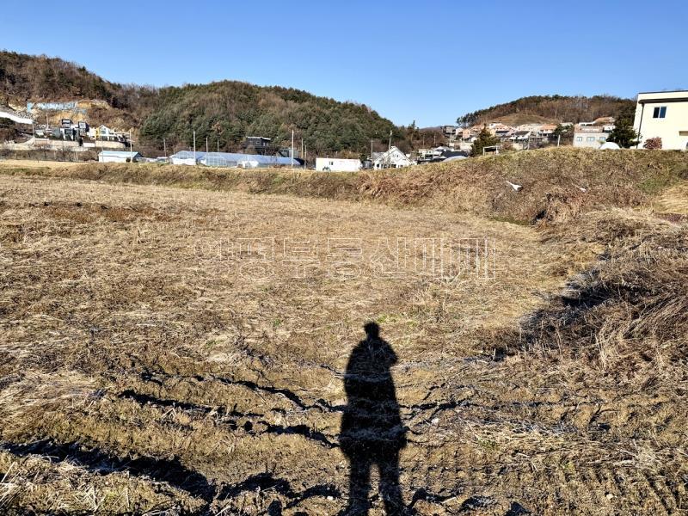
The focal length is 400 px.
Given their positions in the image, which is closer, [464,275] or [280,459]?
[280,459]

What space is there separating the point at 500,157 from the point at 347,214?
8.76 meters

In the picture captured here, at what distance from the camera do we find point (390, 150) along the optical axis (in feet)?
184

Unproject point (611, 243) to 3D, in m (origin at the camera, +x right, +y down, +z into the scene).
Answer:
(5.48, -0.29, 8.21)

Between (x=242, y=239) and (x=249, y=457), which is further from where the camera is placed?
(x=242, y=239)

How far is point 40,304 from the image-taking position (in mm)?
4539

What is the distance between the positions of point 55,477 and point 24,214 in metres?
10.5

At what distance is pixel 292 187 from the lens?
20922 mm

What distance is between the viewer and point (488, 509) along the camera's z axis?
6.72ft

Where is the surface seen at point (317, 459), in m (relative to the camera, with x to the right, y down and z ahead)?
(-0.16, 1.23, 2.44)

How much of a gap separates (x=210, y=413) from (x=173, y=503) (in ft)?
2.50

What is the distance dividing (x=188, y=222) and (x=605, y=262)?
31.3 feet

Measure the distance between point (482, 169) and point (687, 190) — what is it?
23.5 ft

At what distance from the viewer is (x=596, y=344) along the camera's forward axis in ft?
11.6

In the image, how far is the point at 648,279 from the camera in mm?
4867

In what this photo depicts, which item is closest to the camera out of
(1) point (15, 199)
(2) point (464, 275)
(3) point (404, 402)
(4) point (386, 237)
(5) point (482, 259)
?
(3) point (404, 402)

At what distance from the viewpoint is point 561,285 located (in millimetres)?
6227

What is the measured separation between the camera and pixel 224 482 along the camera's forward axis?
7.35ft

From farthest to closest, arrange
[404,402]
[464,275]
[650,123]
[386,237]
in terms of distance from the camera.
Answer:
[650,123], [386,237], [464,275], [404,402]

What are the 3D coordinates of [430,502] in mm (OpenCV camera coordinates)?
(455, 1289, 2105)

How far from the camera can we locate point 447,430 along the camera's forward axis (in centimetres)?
266

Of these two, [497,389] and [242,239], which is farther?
[242,239]

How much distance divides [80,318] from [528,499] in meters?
4.37
